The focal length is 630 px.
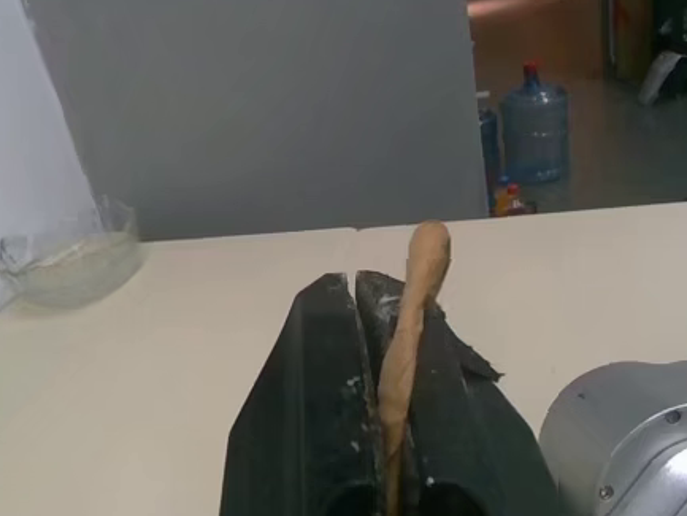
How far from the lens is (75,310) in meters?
0.673

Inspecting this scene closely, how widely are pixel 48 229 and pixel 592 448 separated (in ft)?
2.462

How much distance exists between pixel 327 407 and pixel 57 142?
849mm

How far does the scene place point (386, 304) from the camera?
80 mm

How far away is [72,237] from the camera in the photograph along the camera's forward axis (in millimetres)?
784

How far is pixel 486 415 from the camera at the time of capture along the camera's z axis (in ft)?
0.218

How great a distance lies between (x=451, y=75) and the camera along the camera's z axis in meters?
0.836

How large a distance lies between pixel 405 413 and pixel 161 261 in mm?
718

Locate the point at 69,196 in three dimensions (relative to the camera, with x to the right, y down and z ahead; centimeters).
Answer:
(-37.2, -8.4, 82.4)

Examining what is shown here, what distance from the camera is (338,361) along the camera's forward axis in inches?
2.75

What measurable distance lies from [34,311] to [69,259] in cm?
8.7

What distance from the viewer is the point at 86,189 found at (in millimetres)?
859

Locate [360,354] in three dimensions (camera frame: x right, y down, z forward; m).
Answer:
(0.002, 0.011, 0.071)

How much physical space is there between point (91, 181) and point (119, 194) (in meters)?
0.043

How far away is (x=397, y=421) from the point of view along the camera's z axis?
65mm

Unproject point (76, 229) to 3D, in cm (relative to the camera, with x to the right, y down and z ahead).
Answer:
(-35.0, -3.7, 80.0)

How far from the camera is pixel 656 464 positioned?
0.173 m
